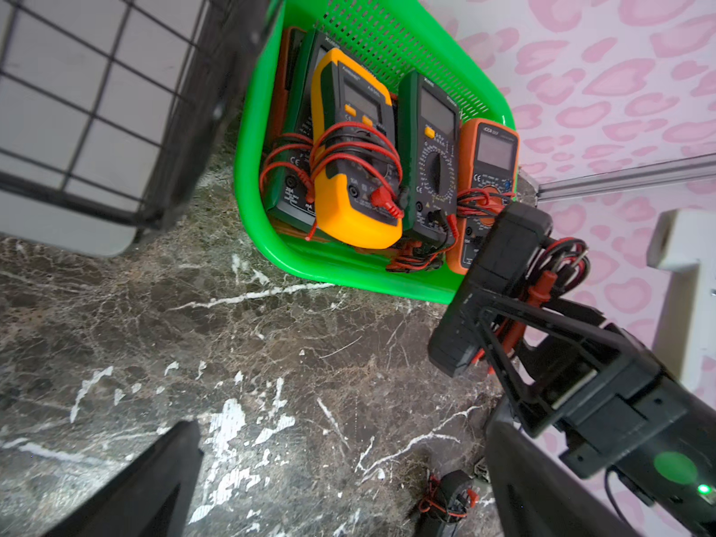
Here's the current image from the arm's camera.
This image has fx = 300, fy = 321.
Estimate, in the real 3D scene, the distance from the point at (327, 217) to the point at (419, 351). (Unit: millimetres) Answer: 322 mm
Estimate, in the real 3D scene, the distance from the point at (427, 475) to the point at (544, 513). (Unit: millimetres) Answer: 485 mm
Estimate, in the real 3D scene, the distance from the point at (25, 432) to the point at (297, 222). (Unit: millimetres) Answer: 236 mm
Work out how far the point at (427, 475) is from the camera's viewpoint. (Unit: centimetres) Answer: 48.5 cm
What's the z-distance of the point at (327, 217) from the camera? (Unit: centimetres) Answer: 20.4 cm
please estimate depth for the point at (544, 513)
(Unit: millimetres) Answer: 76 mm
